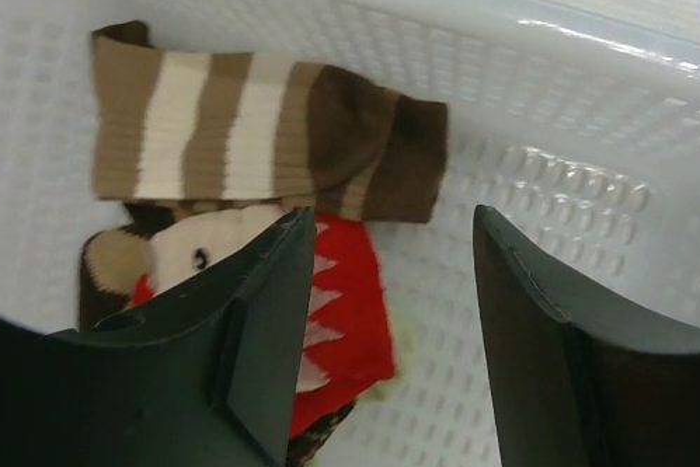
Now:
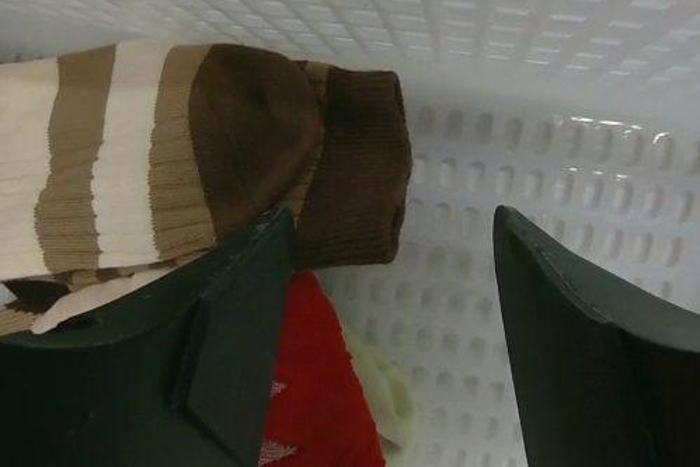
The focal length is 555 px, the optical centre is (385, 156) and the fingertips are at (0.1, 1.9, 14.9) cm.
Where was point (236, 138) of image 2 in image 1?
[334, 128]
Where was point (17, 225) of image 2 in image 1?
[163, 162]
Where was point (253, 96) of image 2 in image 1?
[348, 102]
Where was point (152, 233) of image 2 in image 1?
[268, 178]
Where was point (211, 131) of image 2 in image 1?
[319, 119]
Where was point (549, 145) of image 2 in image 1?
[541, 175]
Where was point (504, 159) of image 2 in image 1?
[509, 180]
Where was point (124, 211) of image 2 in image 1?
[249, 162]
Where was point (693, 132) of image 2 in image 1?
[640, 180]
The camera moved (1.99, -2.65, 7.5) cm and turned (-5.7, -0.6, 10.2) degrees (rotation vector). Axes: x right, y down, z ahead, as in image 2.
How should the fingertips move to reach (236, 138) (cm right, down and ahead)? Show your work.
Match in image 1: (334, 128)
Lens distortion: small
Without the rotation = (334, 128) rotated by (5.7, 0.6, -10.2) degrees = (330, 82)
Parallax in x = 330 - 236 = 94 px
Pixels from centre = 330 - 385 = -55 px
Depth = (focal length · move right - pixels from centre · move ahead) / parallax = (555 · 1.99 - (-55) · 7.5) / 94 = (1104.45 - (-412.5)) / 94 = 1516.95 / 94 = 16.1 cm
Right of the camera = (x - centre x) · depth / focal length = (236 - 385) · 16.1 / 555 = -4.3 cm
Down from the camera = (y - centre y) · depth / focal length = (138 - 156) · 16.1 / 555 = -0.5 cm
Offset = (right, down, depth) - fingertips = (-4.3, -0.5, 16.1) - (0.1, 1.9, 14.9) = (-4.4, -2.4, 1.2) cm
If I closed now, would that point be between the fingertips? no
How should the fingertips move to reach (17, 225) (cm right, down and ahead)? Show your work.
Match in image 1: (163, 162)
Lens distortion: small
Without the rotation = (163, 162) rotated by (5.7, 0.6, -10.2) degrees = (169, 146)
Parallax in x = 169 - 17 = 152 px
Pixels from centre = 169 - 385 = -216 px
Depth = (focal length · move right - pixels from centre · move ahead) / parallax = (555 · 1.99 - (-216) · 7.5) / 152 = (1104.45 - (-1620)) / 152 = 2724.45 / 152 = 17.9 cm
Right of the camera = (x - centre x) · depth / focal length = (17 - 385) · 17.9 / 555 = -11.9 cm
Down from the camera = (y - centre y) · depth / focal length = (225 - 156) · 17.9 / 555 = 2.2 cm
Offset = (right, down, depth) - fingertips = (-11.9, 2.2, 17.9) - (0.1, 1.9, 14.9) = (-12.0, 0.3, 3.0) cm
If I closed now, would that point be between the fingertips? no
